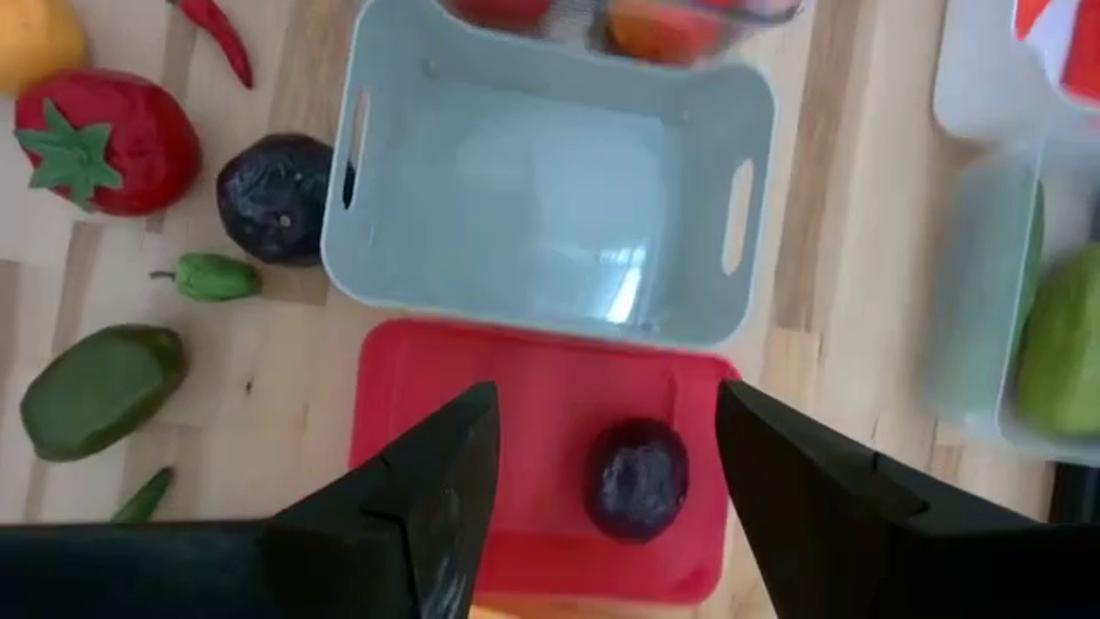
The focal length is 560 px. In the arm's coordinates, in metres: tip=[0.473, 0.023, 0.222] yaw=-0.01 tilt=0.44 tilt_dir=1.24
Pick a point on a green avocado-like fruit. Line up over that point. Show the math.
Green avocado-like fruit: at (100, 387)
Where the gripper would land: (521, 365)
Gap right in the picture ≈ -0.199 m
Gap up in the picture ≈ -0.009 m
Picture right, in the arm's axes = (cos(yaw), sin(yaw)) = (cos(-0.01), sin(-0.01)) = (1.000, -0.010)
Picture up, in the arm's axes = (-sin(yaw), cos(yaw)) = (0.010, 1.000)
Move = gap right × picture right + gap up × picture up = -0.199 × (1.000, -0.010) + (-0.009) × (0.010, 1.000) = (-0.199, -0.007) m
Target = tip + move = (0.473, 0.023) + (-0.199, -0.007) = (0.274, 0.016) m
Distance to move = √((-0.199)² + (-0.007)²) = 0.199 m
Lined up to begin with (within 0.02 m)? 0.199 ≥ 0.02, so no
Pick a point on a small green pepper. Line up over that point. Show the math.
Small green pepper: at (217, 274)
Where the gripper would land: (521, 365)
Gap right in the picture ≈ -0.158 m
Gap up in the picture ≈ 0.047 m
Picture right, in the arm's axes = (cos(yaw), sin(yaw)) = (cos(-0.01), sin(-0.01)) = (1.000, -0.010)
Picture up, in the arm's axes = (-sin(yaw), cos(yaw)) = (0.010, 1.000)
Move = gap right × picture right + gap up × picture up = -0.158 × (1.000, -0.010) + 0.047 × (0.010, 1.000) = (-0.158, 0.049) m
Target = tip + move = (0.473, 0.023) + (-0.158, 0.049) = (0.315, 0.072) m
Distance to move = √((-0.158)² + 0.049²) = 0.165 m
Lined up to begin with (within 0.02 m)? 0.165 ≥ 0.02, so no
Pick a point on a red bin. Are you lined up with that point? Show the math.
Red bin: at (547, 406)
Where the gripper would land: (521, 365)
Gap right in the picture ≈ 0.015 m
Gap up in the picture ≈ -0.024 m
Picture right, in the arm's axes = (cos(yaw), sin(yaw)) = (cos(-0.01), sin(-0.01)) = (1.000, -0.010)
Picture up, in the arm's axes = (-sin(yaw), cos(yaw)) = (0.010, 1.000)
Move = gap right × picture right + gap up × picture up = 0.015 × (1.000, -0.010) + (-0.024) × (0.010, 1.000) = (0.015, -0.024) m
Target = tip + move = (0.473, 0.023) + (0.015, -0.024) = (0.488, -0.001) m
Distance to move = √(0.015² + (-0.024)²) = 0.028 m
Lined up (within 0.02 m)? 0.028 ≥ 0.02, so no
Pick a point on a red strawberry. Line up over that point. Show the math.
Red strawberry: at (95, 140)
Where the gripper would land: (521, 365)
Gap right in the picture ≈ -0.190 m
Gap up in the picture ≈ 0.099 m
Picture right, in the arm's axes = (cos(yaw), sin(yaw)) = (cos(-0.01), sin(-0.01)) = (1.000, -0.010)
Picture up, in the arm's axes = (-sin(yaw), cos(yaw)) = (0.010, 1.000)
Move = gap right × picture right + gap up × picture up = -0.190 × (1.000, -0.010) + 0.099 × (0.010, 1.000) = (-0.189, 0.101) m
Target = tip + move = (0.473, 0.023) + (-0.189, 0.101) = (0.284, 0.124) m
Distance to move = √((-0.189)² + 0.101²) = 0.214 m
Lined up to begin with (within 0.02 m)? 0.214 ≥ 0.02, so no
